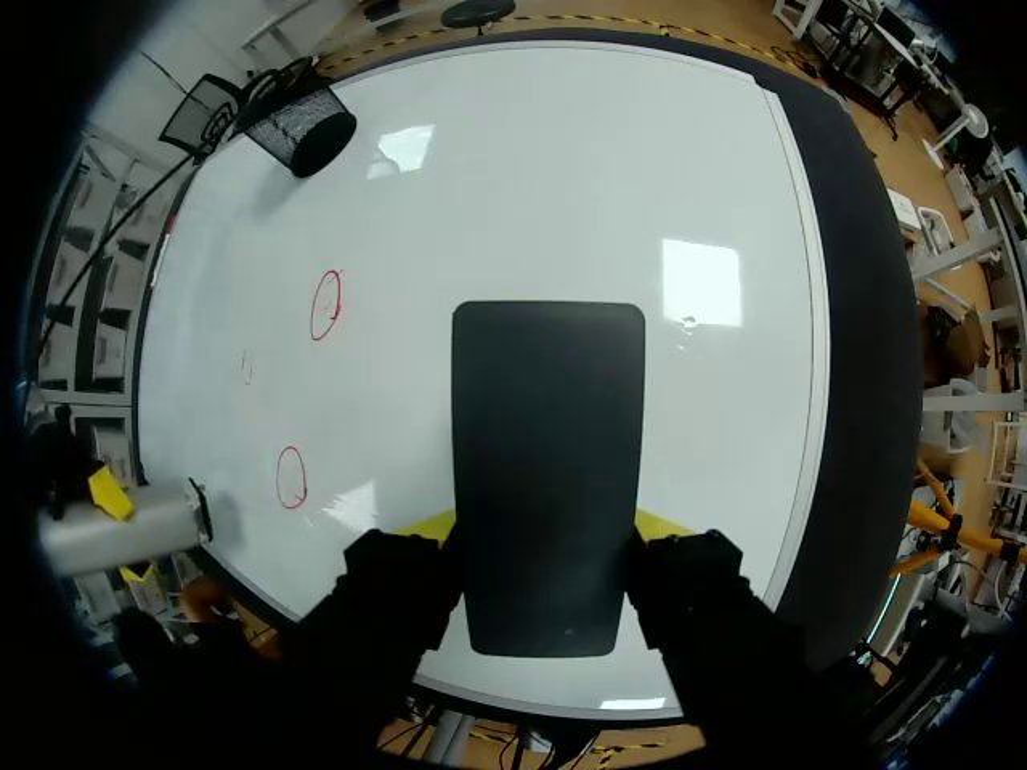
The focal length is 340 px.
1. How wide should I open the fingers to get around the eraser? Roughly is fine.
It's about 5 centimetres across.
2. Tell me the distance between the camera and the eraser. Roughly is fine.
I'd say 8 centimetres.
